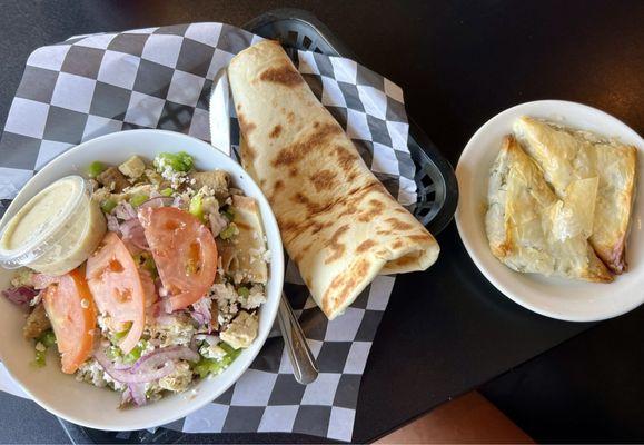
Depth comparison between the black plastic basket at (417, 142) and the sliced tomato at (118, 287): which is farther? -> black plastic basket
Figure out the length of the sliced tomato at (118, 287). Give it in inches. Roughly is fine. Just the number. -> 3
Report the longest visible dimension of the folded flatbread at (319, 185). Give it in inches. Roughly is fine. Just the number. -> 7
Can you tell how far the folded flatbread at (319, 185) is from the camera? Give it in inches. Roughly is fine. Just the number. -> 23
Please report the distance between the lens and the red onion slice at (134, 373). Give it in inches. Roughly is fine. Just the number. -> 20
